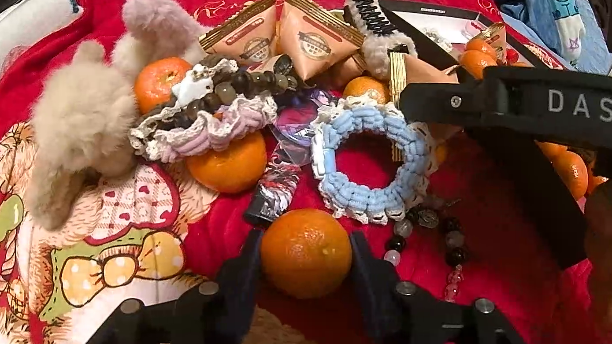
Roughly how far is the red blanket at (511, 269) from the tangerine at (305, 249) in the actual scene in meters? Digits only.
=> 0.122
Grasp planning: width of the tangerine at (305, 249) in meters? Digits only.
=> 0.036
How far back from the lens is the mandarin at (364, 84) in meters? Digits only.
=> 0.152
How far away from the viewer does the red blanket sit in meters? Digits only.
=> 0.113
